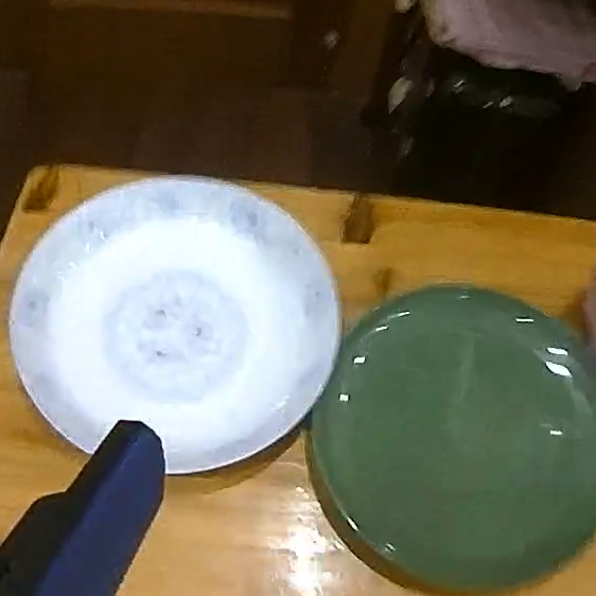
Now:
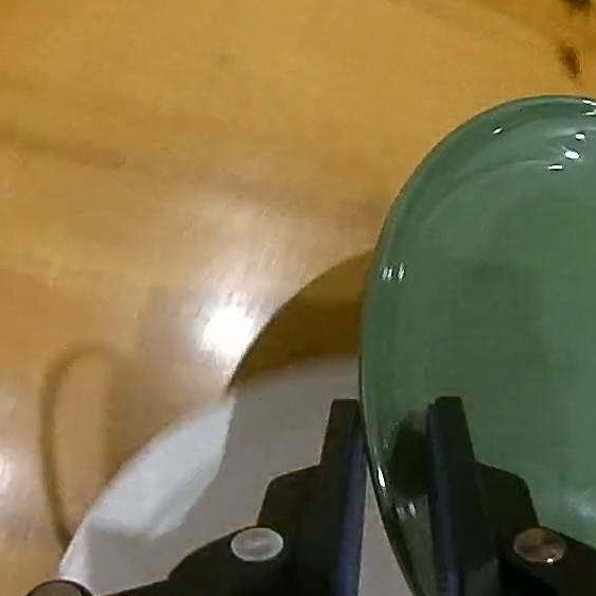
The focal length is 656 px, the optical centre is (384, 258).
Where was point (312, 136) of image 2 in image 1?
out of view
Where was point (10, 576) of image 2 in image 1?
out of view
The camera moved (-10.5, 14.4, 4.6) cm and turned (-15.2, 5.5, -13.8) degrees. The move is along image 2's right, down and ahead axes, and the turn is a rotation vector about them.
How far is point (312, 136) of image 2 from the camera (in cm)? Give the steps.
Match in image 1: out of view, so can't triangulate
Depth by eye ≈ 24.5 cm
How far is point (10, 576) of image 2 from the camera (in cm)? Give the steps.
Match in image 1: out of view, so can't triangulate
Depth by eye ≈ 16.2 cm
